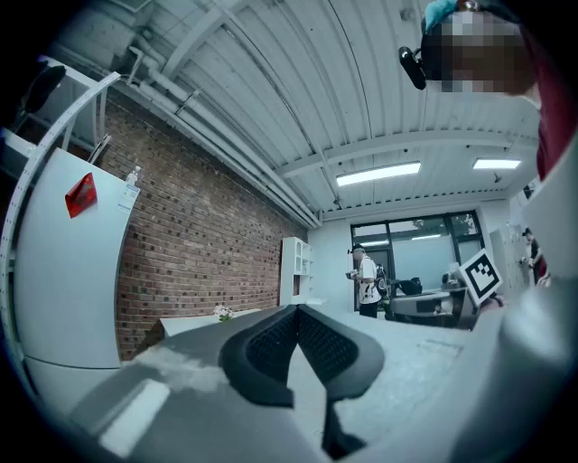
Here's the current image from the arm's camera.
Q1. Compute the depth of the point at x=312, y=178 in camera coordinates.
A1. Around 2.280 m.

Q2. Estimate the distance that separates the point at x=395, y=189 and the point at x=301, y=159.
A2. Around 1.934 m.

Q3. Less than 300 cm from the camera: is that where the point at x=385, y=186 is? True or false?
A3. True.

